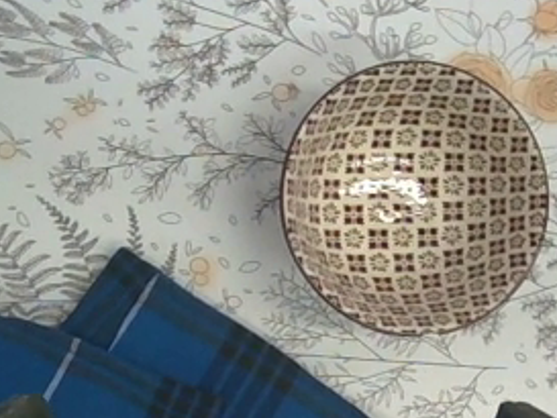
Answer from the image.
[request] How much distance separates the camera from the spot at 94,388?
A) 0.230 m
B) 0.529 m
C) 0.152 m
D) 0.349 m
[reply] D
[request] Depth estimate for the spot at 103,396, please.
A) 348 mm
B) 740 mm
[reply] A
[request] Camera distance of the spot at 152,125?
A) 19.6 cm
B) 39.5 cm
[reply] B
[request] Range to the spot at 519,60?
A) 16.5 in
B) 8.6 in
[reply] A
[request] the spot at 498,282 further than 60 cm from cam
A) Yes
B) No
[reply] B
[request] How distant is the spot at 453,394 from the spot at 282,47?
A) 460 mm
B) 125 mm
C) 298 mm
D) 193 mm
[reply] D
